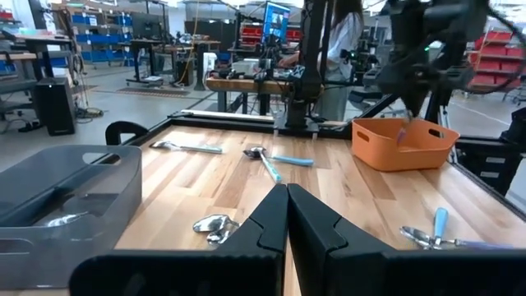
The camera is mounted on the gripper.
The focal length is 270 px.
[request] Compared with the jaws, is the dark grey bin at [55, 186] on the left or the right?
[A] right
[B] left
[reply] [B] left
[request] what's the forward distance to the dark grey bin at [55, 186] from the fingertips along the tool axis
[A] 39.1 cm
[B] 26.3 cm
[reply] [B] 26.3 cm
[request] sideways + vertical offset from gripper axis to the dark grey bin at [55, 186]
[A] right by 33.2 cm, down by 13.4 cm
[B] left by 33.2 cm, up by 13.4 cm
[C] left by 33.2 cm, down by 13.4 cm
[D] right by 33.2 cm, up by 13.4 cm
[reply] [C] left by 33.2 cm, down by 13.4 cm
